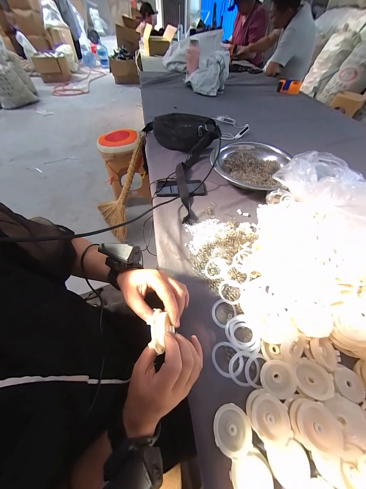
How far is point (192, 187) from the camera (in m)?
0.574
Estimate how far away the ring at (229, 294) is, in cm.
36.5
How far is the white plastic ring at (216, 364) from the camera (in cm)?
30.2
